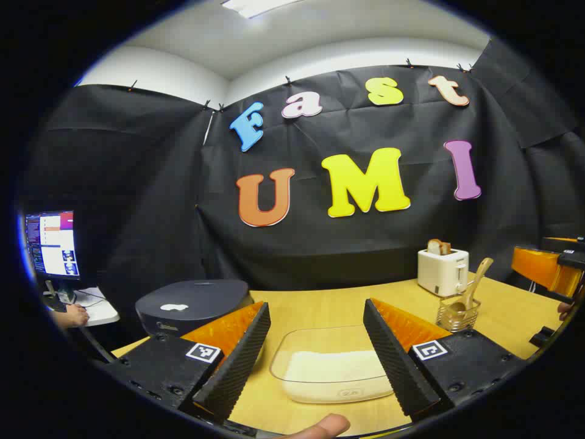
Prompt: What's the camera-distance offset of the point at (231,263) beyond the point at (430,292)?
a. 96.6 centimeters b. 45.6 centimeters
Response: b

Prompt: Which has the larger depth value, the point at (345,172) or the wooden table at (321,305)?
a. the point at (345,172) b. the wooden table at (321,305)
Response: a

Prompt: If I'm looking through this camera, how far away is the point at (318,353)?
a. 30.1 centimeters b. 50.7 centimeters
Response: a

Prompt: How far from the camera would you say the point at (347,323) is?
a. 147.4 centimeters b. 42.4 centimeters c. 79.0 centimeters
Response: b

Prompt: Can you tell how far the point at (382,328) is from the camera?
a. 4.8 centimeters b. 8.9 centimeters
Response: b

